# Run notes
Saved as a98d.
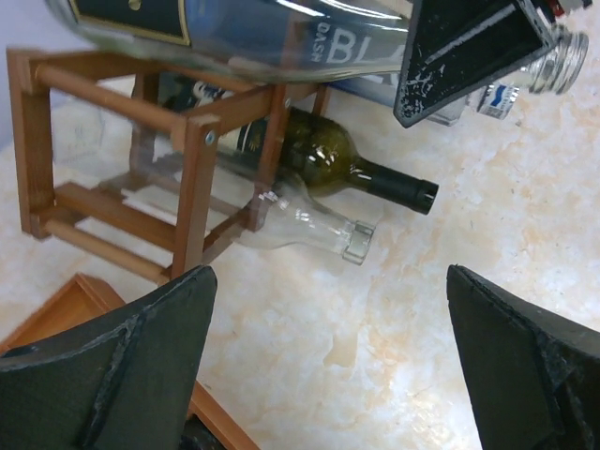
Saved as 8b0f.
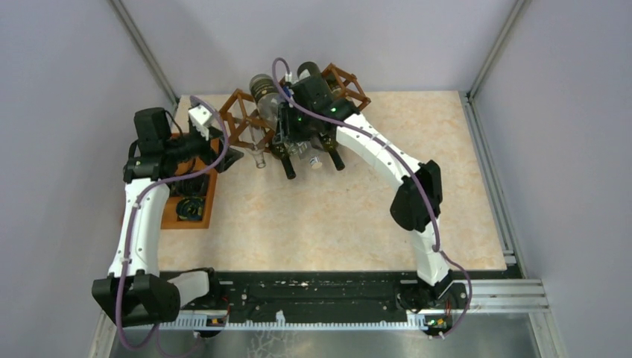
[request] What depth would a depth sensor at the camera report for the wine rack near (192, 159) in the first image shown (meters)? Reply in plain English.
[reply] The camera is 0.222 meters from the wine rack near (192, 159) in the first image shown.
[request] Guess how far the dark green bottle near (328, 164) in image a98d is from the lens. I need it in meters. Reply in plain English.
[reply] 0.355 meters or so.
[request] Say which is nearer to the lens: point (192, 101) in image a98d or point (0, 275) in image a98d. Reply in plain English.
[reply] I'd say point (192, 101) in image a98d.
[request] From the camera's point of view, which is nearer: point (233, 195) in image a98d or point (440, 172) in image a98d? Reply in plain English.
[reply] Going with point (233, 195) in image a98d.
